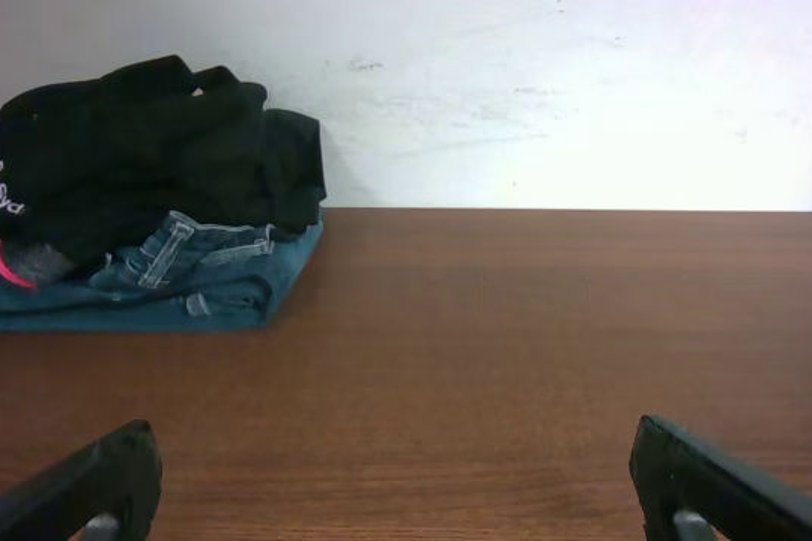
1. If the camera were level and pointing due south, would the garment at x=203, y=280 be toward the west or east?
east
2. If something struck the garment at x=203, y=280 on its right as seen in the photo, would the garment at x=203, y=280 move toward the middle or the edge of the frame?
the edge
